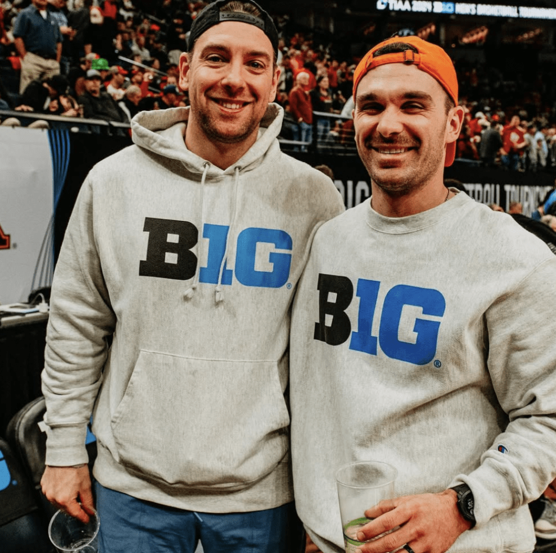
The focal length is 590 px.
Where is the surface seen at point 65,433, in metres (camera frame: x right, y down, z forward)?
(-0.54, 0.40, 1.52)

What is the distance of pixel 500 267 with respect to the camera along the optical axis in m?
1.16

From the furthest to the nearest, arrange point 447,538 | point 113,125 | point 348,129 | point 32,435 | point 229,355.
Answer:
point 348,129 > point 113,125 > point 32,435 > point 229,355 > point 447,538

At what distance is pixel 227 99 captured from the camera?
1411mm

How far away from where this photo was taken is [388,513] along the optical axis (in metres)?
1.04

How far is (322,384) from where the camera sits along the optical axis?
4.48ft

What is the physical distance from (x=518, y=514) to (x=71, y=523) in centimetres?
121

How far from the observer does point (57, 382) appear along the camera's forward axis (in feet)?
5.01

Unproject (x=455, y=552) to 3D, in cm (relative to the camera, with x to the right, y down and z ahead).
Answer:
(35, 55, 118)

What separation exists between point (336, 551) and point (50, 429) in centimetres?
79

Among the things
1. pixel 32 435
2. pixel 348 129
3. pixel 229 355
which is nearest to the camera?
pixel 229 355

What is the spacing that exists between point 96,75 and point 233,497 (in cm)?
622

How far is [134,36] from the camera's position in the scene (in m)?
12.0

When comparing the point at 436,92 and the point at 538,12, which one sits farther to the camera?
the point at 538,12

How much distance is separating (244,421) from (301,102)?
766 centimetres

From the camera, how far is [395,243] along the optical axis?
128 centimetres

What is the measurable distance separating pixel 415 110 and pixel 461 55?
87.0 feet

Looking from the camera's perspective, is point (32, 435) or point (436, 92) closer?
point (436, 92)

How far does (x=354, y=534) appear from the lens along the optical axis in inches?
41.2

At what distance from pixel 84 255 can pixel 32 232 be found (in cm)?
319

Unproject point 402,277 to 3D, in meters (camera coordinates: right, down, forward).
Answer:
(0.26, 0.00, 1.24)

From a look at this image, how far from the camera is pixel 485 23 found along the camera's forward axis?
85.5 feet

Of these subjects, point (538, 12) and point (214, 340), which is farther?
point (538, 12)
